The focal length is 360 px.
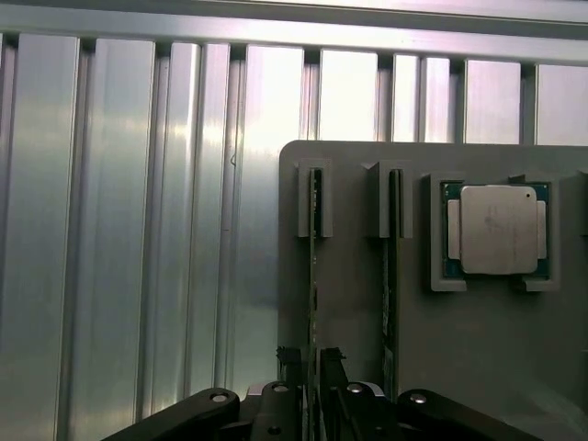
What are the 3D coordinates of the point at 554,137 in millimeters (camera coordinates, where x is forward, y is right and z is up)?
(196, 143, 48)

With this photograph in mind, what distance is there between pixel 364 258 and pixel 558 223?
0.096 metres

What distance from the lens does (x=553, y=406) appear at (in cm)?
18.5

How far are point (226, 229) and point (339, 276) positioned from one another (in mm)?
63

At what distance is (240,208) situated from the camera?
188 millimetres

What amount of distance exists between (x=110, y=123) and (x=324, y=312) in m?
0.148

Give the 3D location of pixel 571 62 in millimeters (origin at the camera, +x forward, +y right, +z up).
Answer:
(200, 155, 90)

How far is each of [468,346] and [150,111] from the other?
20.5 cm

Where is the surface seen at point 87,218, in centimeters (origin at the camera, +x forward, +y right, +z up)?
(18.6, -10.7, 0.3)

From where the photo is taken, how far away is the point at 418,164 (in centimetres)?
18.7

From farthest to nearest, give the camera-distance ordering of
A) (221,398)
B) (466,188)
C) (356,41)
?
(356,41) → (466,188) → (221,398)

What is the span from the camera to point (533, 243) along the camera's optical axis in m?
0.173

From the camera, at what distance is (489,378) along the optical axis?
18.4 cm

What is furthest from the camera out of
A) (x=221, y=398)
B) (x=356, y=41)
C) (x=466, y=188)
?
(x=356, y=41)

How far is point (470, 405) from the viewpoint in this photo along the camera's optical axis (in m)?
0.183

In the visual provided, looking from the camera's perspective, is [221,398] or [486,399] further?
[486,399]

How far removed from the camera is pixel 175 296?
0.614ft

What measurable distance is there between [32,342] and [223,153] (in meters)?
0.138

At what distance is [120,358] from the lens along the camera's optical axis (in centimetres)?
18.5

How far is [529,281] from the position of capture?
0.175 m

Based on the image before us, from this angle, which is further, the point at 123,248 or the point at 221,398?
the point at 123,248

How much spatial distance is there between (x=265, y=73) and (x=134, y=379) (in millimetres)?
174
